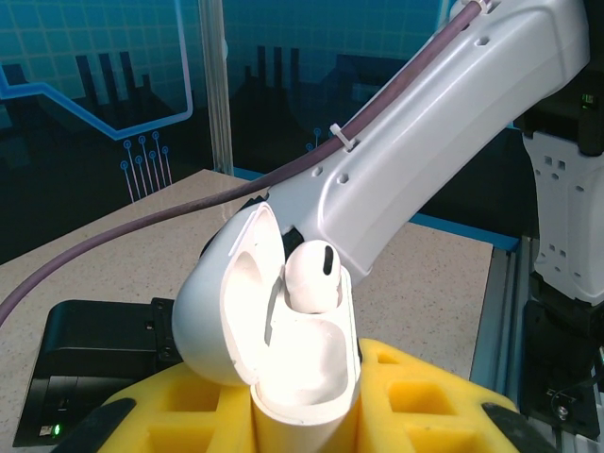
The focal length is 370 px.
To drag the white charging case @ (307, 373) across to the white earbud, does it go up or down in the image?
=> up
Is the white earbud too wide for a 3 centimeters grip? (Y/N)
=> N
